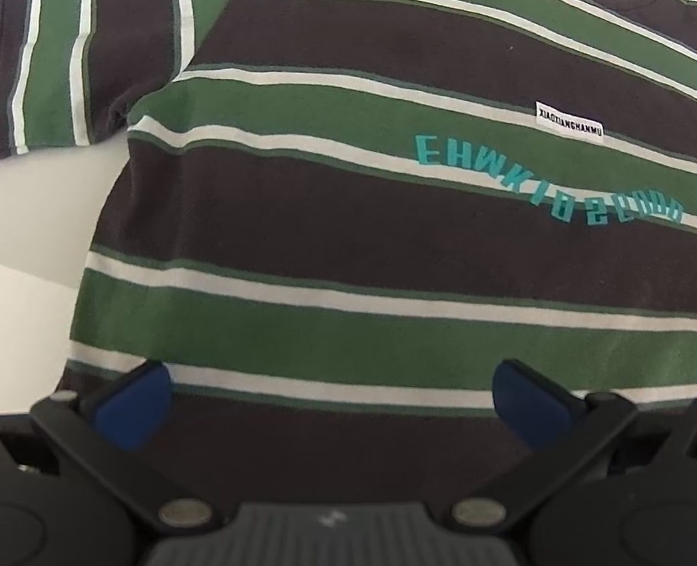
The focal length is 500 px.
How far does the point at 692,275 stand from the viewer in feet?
0.648

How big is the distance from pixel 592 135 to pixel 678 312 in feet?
0.302

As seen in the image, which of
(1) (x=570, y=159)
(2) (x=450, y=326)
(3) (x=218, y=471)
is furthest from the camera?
(1) (x=570, y=159)

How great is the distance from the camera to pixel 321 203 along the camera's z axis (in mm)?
176

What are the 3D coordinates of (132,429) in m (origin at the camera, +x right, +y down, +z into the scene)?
(-0.054, 0.037, 0.112)

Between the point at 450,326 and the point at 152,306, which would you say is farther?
the point at 450,326

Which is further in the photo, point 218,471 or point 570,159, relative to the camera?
point 570,159

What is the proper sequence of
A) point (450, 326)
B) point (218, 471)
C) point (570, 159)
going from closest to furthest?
point (218, 471) < point (450, 326) < point (570, 159)

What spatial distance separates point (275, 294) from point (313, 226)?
0.028 meters

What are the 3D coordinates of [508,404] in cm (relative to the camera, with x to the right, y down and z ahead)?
(4.6, 3.5, 13.5)

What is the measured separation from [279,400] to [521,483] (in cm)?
10.6

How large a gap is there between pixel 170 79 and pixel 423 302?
0.133 meters

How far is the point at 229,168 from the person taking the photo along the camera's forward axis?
16.8cm

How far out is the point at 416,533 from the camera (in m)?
0.059

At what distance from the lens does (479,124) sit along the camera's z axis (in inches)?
7.69

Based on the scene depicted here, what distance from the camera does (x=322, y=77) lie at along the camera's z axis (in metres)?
0.186

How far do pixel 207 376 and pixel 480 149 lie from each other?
0.137 metres

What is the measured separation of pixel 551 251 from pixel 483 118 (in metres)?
0.062

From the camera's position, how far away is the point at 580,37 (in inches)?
8.46

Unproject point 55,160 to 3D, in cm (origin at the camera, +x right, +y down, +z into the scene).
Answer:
(-12.1, -4.9, 17.5)

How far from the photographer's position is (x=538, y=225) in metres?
0.191

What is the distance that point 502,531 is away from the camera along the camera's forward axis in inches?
2.35

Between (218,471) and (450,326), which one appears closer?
(218,471)
